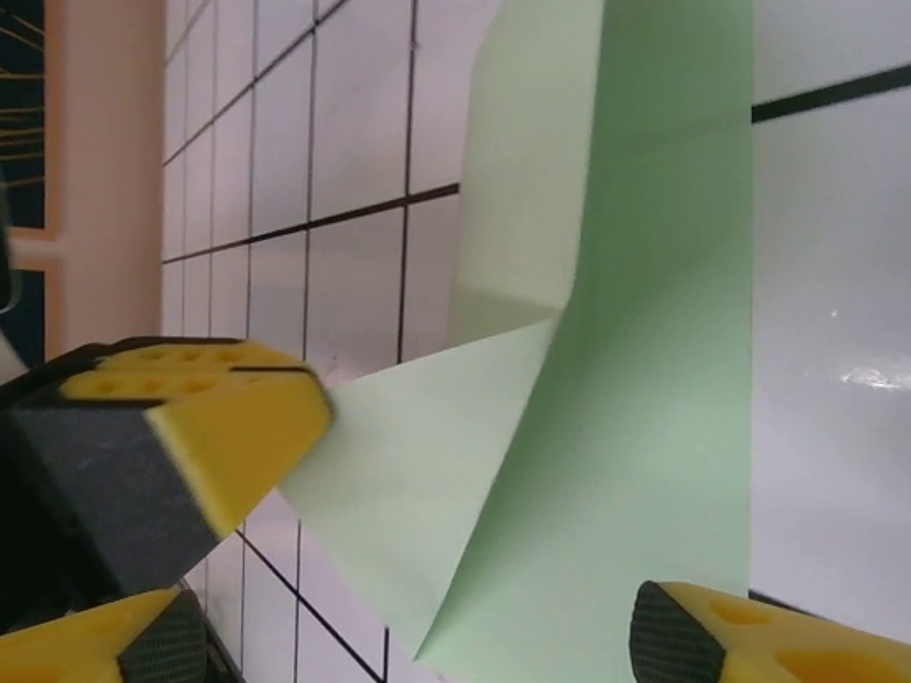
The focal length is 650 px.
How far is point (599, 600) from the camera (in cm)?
17.0
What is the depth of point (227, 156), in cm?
46.8
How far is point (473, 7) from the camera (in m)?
0.213
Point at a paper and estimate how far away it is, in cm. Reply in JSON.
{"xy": [621, 488], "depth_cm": 16.3}
